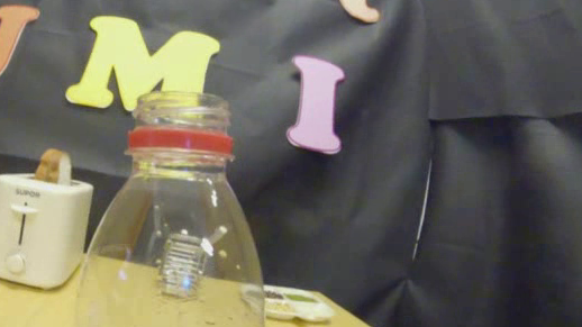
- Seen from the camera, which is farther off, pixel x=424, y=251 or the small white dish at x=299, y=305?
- I'd go with pixel x=424, y=251.
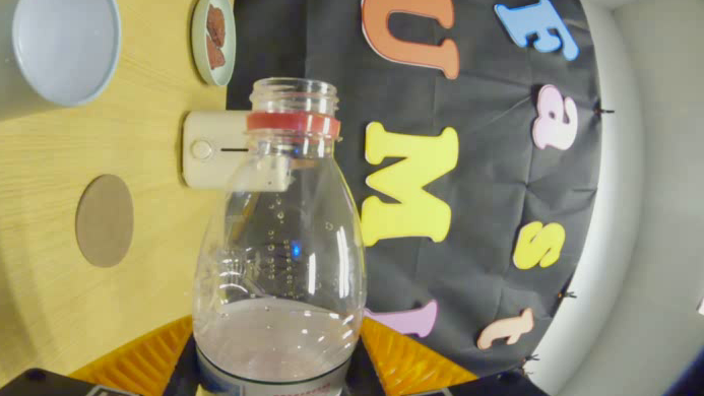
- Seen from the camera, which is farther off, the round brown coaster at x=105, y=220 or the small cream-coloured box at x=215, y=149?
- I'd go with the small cream-coloured box.
